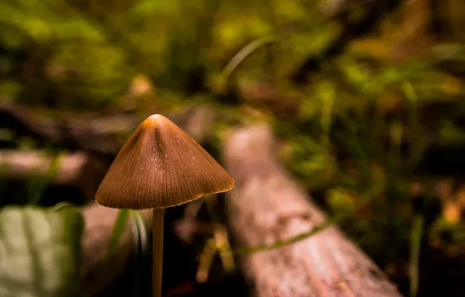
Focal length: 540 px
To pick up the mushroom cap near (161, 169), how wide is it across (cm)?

Approx. 2.0 centimeters.

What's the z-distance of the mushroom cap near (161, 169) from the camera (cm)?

Approx. 9.1 centimeters.

